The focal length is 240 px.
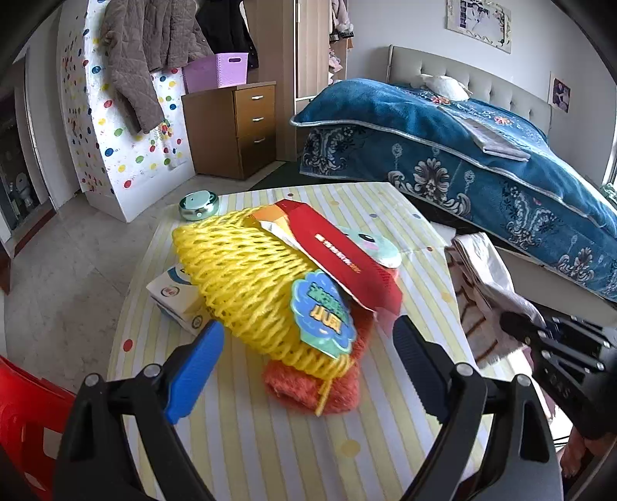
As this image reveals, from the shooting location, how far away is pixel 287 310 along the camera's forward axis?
15.4 cm

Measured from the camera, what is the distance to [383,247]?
271 millimetres

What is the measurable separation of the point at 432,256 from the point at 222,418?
0.974 ft

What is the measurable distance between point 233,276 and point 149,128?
47.15 inches

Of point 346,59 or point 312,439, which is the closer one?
point 312,439

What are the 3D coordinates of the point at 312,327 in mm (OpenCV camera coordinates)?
(3, 44, 152)

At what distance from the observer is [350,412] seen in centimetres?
15.3

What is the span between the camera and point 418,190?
1.682 ft

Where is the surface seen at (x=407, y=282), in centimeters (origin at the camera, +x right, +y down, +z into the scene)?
(11.2, 2.5, 25.0)

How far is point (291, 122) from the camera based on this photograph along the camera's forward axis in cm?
46.7

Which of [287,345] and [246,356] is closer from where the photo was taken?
[287,345]

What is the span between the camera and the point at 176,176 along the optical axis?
1.29 metres

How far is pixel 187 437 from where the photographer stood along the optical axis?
5.07 inches

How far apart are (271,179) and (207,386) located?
132.4cm

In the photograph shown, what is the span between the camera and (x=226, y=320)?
14.5 centimetres

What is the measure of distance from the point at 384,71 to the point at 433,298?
2.44 metres

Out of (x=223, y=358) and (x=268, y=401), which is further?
(x=223, y=358)

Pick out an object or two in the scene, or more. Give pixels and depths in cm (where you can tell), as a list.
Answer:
- red carton (344, 254): 21.6 cm
- red stool (27, 416)
- orange cloth (308, 385): 15.0 cm
- blue-covered bed (463, 143): 37.5 cm
- small white box (177, 296): 18.2 cm
- yellow foam net (238, 277)
